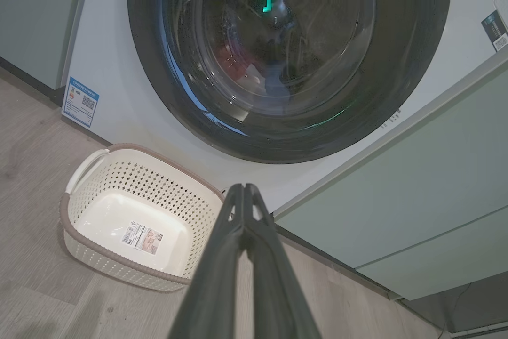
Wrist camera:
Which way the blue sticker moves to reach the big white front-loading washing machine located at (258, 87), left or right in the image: right.
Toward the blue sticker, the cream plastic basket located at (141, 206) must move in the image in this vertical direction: up.
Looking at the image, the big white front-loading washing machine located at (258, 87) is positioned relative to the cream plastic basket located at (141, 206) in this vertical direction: up.
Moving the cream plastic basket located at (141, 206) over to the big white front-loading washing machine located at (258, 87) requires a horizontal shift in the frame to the right.
